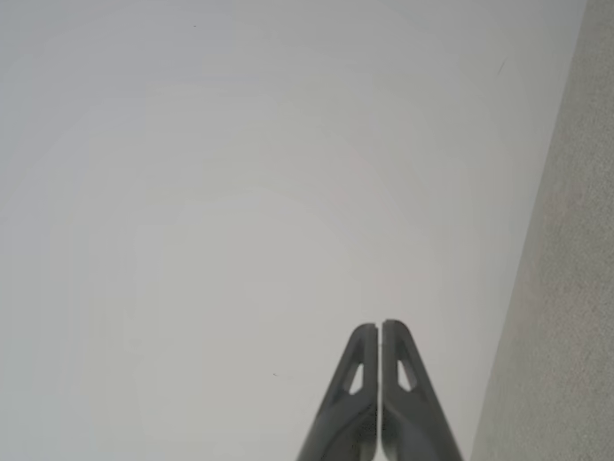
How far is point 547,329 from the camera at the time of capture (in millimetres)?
308

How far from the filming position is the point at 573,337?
0.26 m

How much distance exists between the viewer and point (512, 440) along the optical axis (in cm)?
37.9

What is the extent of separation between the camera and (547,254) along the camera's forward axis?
322 mm

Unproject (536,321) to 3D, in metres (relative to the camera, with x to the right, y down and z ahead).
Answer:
(0.190, 0.075, 0.335)

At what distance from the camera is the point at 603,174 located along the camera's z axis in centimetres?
24.3

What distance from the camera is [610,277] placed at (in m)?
0.22

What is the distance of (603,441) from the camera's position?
216 millimetres

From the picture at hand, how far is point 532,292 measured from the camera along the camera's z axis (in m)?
0.35

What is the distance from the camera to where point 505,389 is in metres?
0.41
